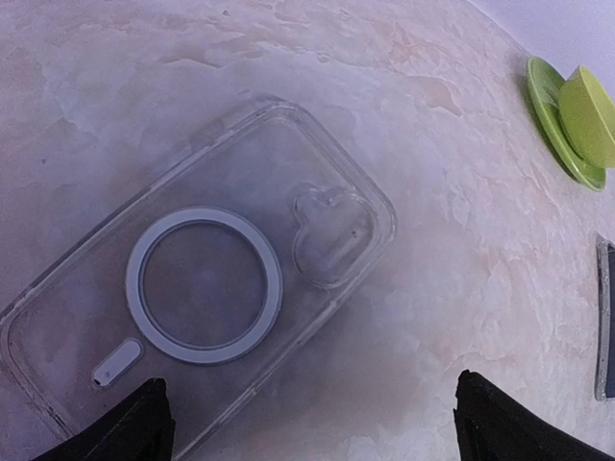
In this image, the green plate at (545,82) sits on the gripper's right.
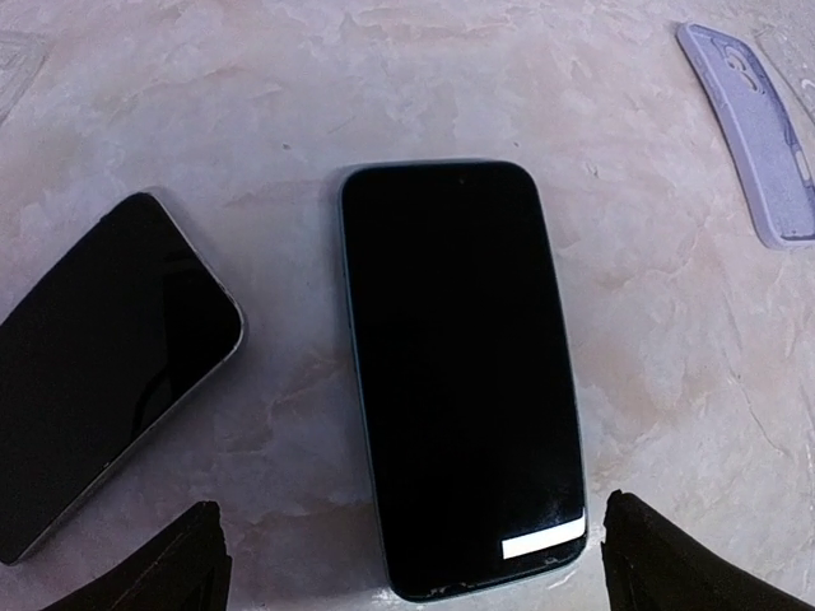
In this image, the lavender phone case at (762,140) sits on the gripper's right.
